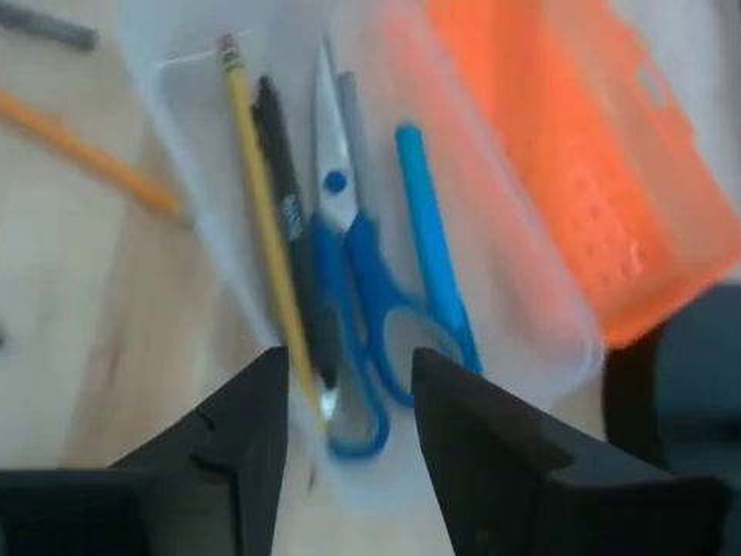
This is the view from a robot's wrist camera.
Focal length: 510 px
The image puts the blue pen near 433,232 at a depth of 22 centimetres.
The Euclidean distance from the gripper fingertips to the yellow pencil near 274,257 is 10 centimetres.
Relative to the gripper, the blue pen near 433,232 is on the right.
